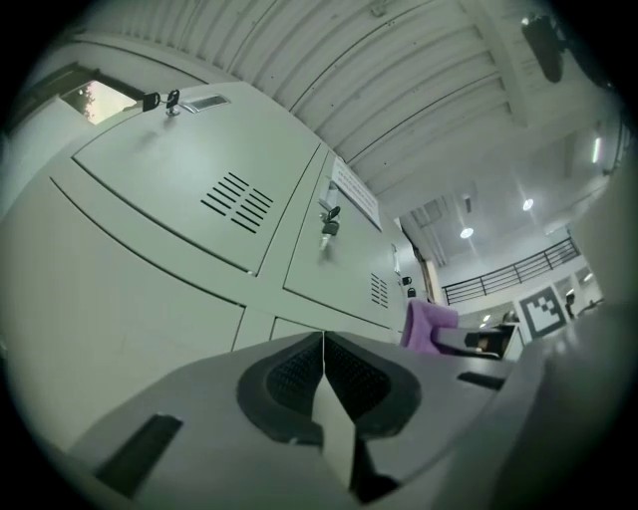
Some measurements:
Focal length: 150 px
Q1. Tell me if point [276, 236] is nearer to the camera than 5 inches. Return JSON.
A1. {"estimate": false}

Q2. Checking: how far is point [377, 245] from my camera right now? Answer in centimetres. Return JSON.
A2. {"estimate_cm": 36.8}

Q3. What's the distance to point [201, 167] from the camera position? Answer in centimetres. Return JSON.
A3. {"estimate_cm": 12.9}

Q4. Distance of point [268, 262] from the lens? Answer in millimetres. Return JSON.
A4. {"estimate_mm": 154}

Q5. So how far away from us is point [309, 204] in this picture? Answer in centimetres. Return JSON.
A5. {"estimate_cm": 23.5}

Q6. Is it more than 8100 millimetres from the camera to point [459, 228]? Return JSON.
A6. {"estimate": false}

